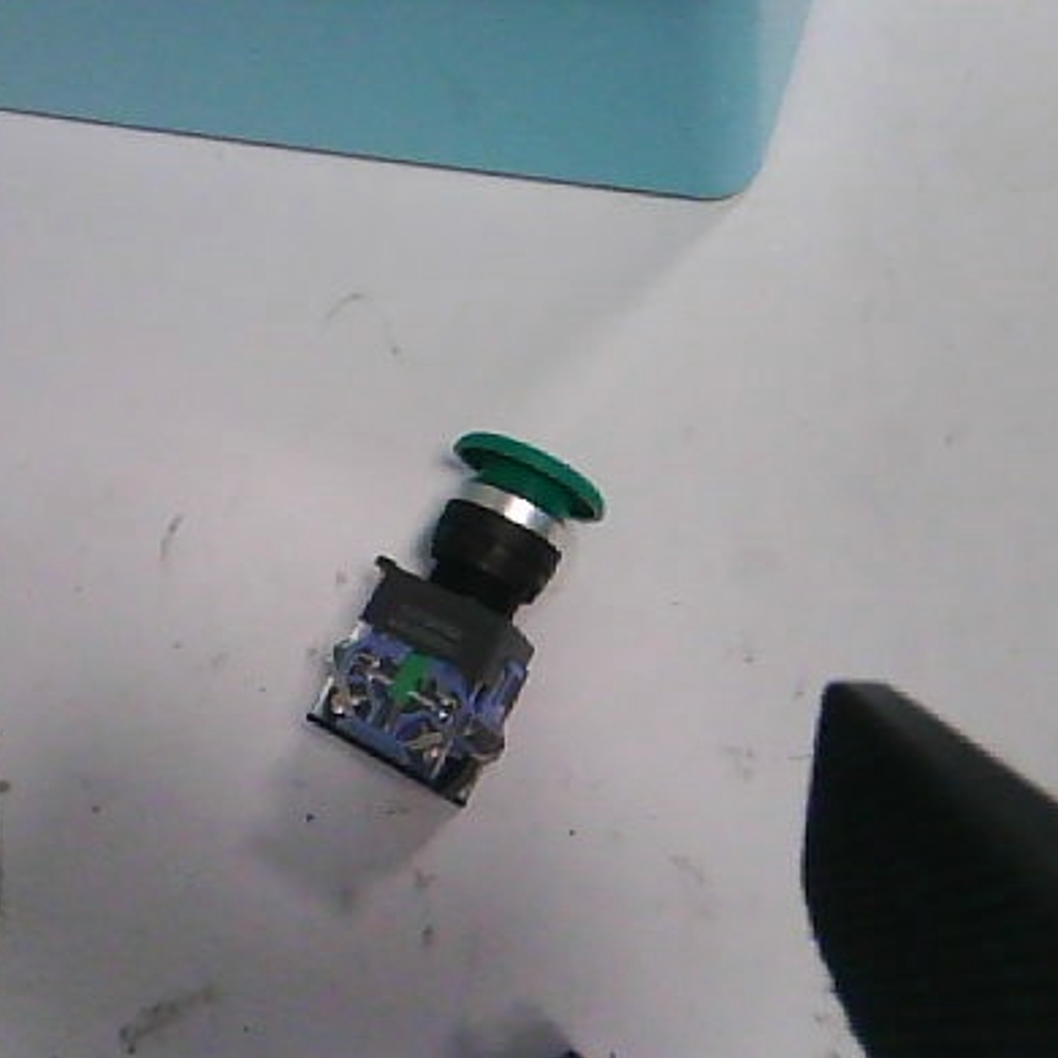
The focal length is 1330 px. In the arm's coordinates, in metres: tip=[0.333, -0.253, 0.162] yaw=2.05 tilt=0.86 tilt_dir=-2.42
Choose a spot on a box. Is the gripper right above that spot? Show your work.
Box: at (359, 47)
Where the gripper would land: (635, 937)
Offset right in the picture ≈ -0.054 m
Offset up in the picture ≈ 0.198 m
Picture right, in the arm's axes = (cos(yaw), sin(yaw)) = (cos(2.05), sin(2.05)) = (-0.461, 0.887)
Picture up, in the arm's axes = (-sin(yaw), cos(yaw)) = (-0.887, -0.461)
Move = offset right * picture right + offset up * picture up = -0.054 * (-0.461, 0.887) + 0.198 * (-0.887, -0.461) = (-0.151, -0.139) m
Target = tip + move = (0.333, -0.253) + (-0.151, -0.139) = (0.182, -0.392) m
Length of the move = sqrt((-0.151)^2 + (-0.139)^2) = 0.205 m
Lined up (within 0.02 m)? 0.205 >= 0.02, so no
